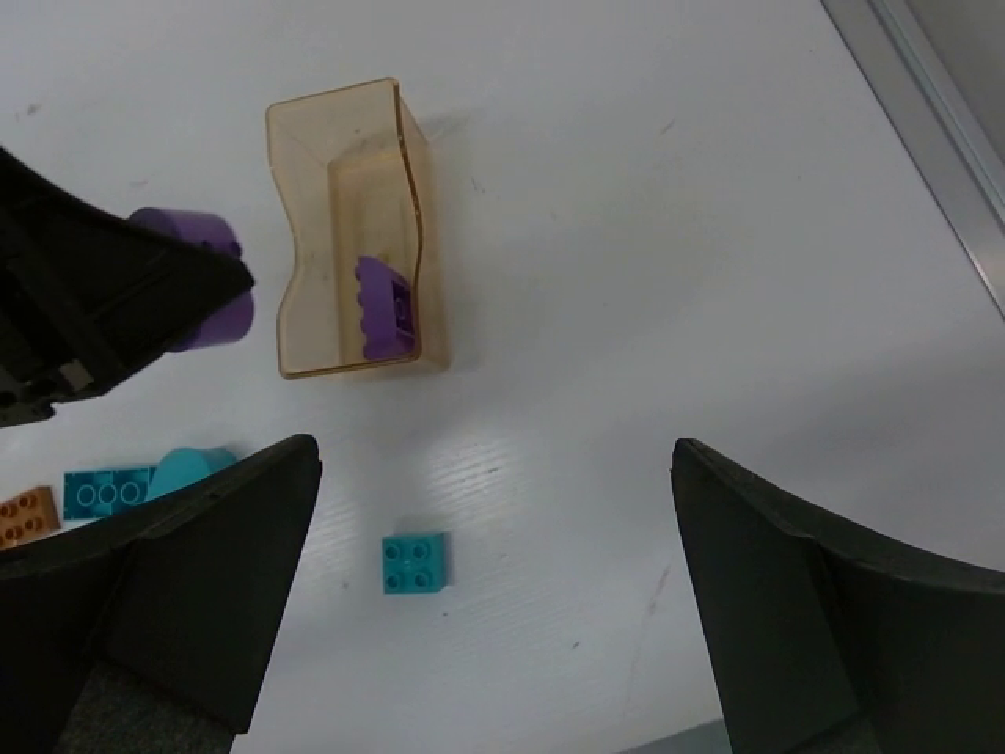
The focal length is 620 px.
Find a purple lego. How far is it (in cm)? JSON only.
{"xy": [385, 291], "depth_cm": 35.2}
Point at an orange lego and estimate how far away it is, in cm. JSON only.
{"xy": [29, 517], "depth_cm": 40.3}
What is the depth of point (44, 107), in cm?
46.0
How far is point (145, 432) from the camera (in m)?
0.41
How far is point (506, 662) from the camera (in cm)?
34.8
